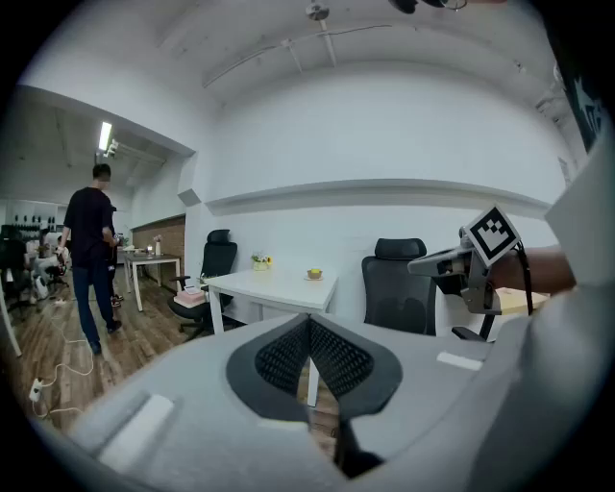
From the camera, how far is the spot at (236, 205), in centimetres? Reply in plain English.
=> Approximately 151.6cm.
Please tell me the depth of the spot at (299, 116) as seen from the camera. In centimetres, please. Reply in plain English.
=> Close to 112.8cm.
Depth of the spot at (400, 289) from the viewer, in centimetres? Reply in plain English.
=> 80.6cm, roughly.
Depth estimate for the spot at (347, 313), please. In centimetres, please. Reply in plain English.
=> About 113.7cm.
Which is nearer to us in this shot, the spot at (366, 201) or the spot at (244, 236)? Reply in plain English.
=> That would be the spot at (366, 201).
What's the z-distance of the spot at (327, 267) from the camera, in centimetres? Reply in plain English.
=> Around 119.6cm.
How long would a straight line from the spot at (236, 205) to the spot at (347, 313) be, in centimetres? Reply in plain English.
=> Around 158.2cm.
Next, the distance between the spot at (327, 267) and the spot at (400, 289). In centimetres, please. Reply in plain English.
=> The distance is about 58.2cm.
